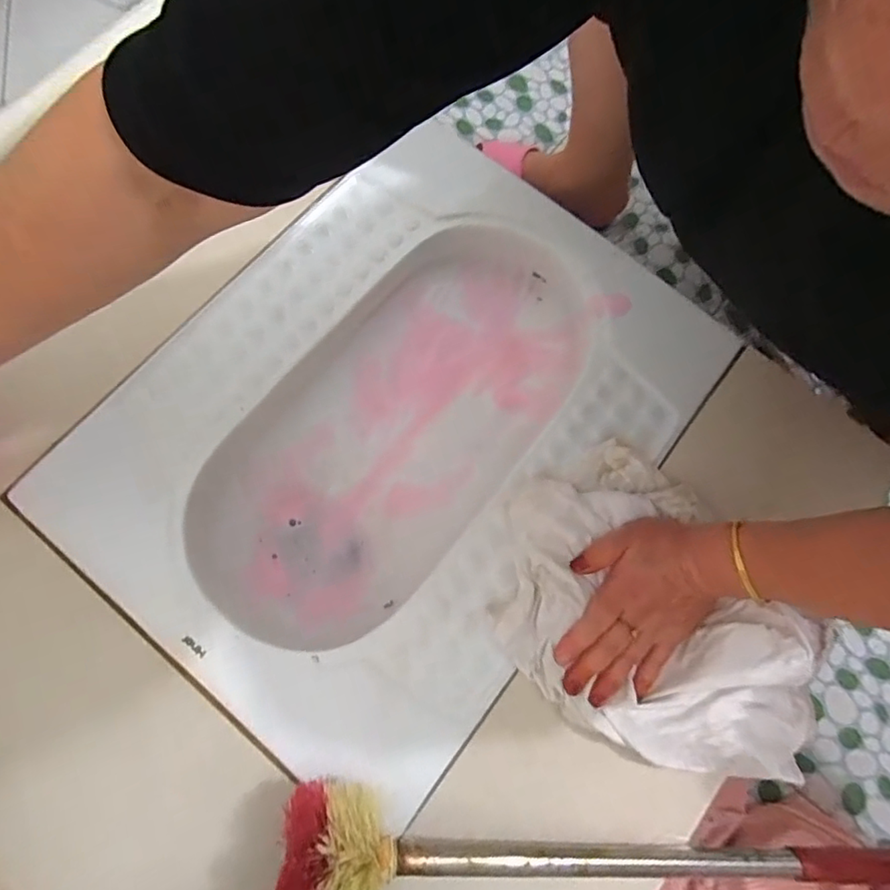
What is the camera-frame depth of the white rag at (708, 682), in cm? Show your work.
Edge pixels: (511, 498), (802, 780)
Actual size parallel to the image plane ≈ 32.9 cm
Size in pixels = √((802 - 511)² + (780 - 498)²) = 405 px
Focal length ≈ 540 px
Depth = focal length × actual size / size in pixels = 540 × 32.9 / 405 = 43.9 cm
